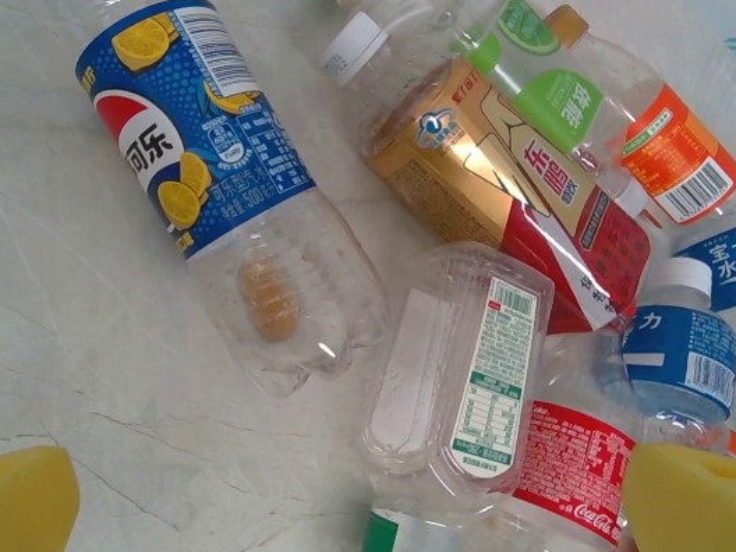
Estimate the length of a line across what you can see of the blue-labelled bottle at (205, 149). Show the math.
Physical span ~ 5.2 cm
Endpoints: (142, 185), (272, 112)
Span in the image = sqrt((272 - 142)**2 + (185 - 112)**2) = 149 px
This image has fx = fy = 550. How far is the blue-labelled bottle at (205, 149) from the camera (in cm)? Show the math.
Distance from the camera = focal length * physical span / span in the image = 550 * 5.2 / 149 = 19.2 cm
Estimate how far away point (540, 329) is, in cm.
23.0
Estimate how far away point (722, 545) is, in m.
0.07
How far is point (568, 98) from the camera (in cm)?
27.1
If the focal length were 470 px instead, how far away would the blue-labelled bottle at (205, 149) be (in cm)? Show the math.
Distance from the camera = focal length * physical span / span in the image = 470 * 5.2 / 149 = 16.4 cm
